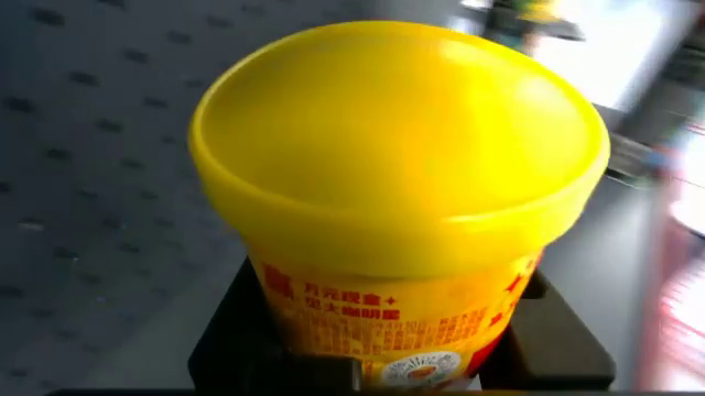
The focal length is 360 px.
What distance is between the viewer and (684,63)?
0.28m

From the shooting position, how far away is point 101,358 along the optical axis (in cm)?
24.6

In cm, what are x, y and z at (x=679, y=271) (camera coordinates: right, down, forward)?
(26.9, 5.3, 29.5)

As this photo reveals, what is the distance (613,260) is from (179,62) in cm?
35.3

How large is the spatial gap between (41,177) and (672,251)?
0.45 metres

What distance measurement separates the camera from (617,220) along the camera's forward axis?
1.083 ft

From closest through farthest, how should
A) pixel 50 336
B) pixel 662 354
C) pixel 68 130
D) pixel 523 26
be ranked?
pixel 68 130 → pixel 50 336 → pixel 662 354 → pixel 523 26

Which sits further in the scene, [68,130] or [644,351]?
[644,351]

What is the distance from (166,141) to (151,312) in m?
0.13

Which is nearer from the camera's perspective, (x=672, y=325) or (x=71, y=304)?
(x=71, y=304)

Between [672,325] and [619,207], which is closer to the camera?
[672,325]

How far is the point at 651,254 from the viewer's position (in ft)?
0.99

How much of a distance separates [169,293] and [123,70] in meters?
0.16

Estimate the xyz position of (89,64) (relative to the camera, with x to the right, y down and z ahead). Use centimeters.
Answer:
(-12.7, -7.0, 17.6)

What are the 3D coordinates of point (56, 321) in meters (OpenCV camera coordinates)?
(-0.174, 0.069, 0.217)

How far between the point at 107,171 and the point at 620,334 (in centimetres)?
35.2

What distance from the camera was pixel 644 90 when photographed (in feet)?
1.01

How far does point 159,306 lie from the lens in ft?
0.89

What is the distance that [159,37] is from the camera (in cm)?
19.3

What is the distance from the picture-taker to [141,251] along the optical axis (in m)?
0.25

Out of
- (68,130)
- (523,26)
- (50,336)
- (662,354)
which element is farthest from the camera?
(523,26)

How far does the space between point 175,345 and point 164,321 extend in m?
0.02

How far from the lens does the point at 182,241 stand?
272mm
